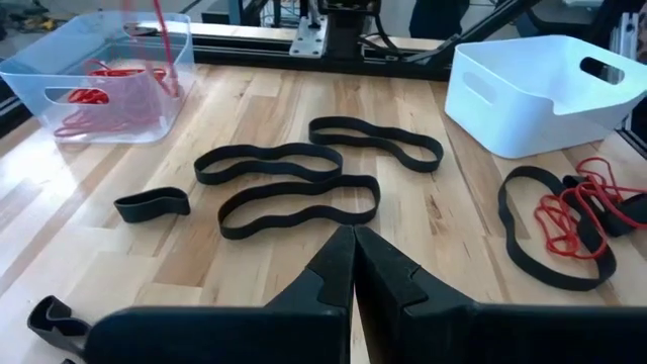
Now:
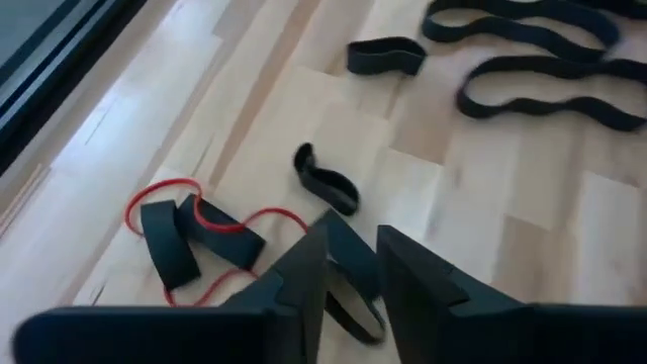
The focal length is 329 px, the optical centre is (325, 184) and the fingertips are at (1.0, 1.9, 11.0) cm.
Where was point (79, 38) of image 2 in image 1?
out of view
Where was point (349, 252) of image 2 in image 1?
out of view
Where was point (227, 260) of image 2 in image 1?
out of view
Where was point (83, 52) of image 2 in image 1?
out of view
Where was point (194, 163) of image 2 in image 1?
out of view
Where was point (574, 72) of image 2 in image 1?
[318, 189]
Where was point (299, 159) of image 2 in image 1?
[37, 315]
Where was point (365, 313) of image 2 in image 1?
out of view
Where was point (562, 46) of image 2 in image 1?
[303, 172]
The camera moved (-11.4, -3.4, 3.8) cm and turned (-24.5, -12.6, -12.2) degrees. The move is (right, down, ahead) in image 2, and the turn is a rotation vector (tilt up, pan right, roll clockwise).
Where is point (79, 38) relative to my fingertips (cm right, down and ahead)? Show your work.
Same point in image 1: out of view, so can't triangulate
Depth by eye ≈ 23.9 cm
Right of the camera ≈ -18.2 cm
Down from the camera ≈ -10.8 cm
Offset = (right, down, depth) - fingertips = (-18.2, -10.8, 23.9) - (1.0, 1.9, 11.0) = (-19.2, -12.7, 12.9) cm
Between the fingers? no
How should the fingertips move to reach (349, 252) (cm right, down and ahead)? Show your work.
Same point in image 1: out of view, so can't triangulate
Depth by eye ≈ 18.1 cm
Right of the camera = (x - centre x) × depth / focal length = (349 - 325) × 18.1 / 329 = 1.3 cm
Down from the camera = (y - centre y) × depth / focal length = (252 - 184) × 18.1 / 329 = 3.7 cm
Offset = (right, down, depth) - fingertips = (1.3, 3.7, 18.1) - (1.0, 1.9, 11.0) = (0.3, 1.8, 7.1) cm
Between the fingers? no
